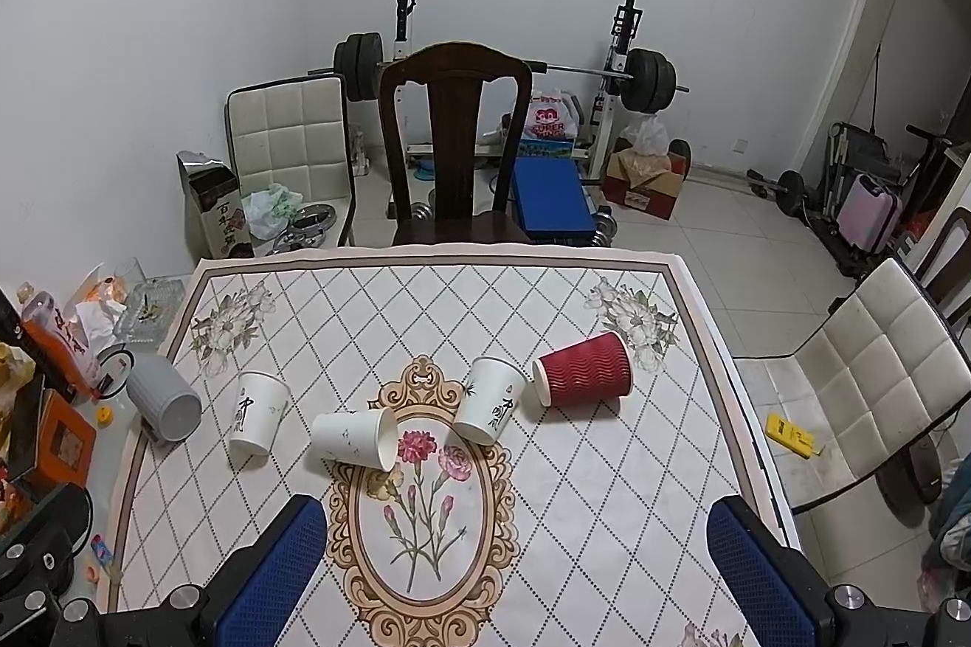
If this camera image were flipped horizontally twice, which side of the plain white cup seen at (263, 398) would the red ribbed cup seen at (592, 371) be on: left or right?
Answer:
Right.
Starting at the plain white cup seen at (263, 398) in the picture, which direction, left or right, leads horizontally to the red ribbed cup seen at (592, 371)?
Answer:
Right.
